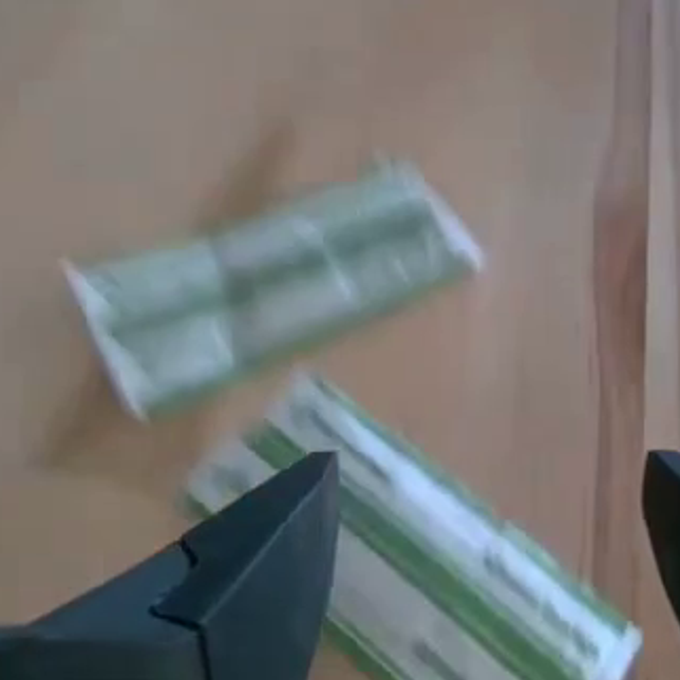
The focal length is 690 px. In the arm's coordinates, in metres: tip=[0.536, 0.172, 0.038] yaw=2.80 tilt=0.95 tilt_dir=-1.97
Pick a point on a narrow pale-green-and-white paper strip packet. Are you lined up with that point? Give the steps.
Narrow pale-green-and-white paper strip packet: pixel (469, 624)
Where the gripper would land if lowered straight down: (475, 547)
Error right in the image ≈ -0.001 m
Error up in the image ≈ -0.014 m
Image right, in the arm's axes = (cos(yaw), sin(yaw)) = (cos(2.80), sin(2.80)) = (-0.942, 0.335)
Image up, in the arm's axes = (-sin(yaw), cos(yaw)) = (-0.335, -0.942)
Move = error right × image right + error up × image up = -0.001 × (-0.942, 0.335) + (-0.014) × (-0.335, -0.942) = (0.006, 0.013) m
New position = tip + move = (0.536, 0.172) + (0.006, 0.013) = (0.542, 0.185) m
Length of the move = √(0.006² + 0.013²) = 0.014 m
Lined up (within 0.02 m)? 0.014 < 0.02, so yes
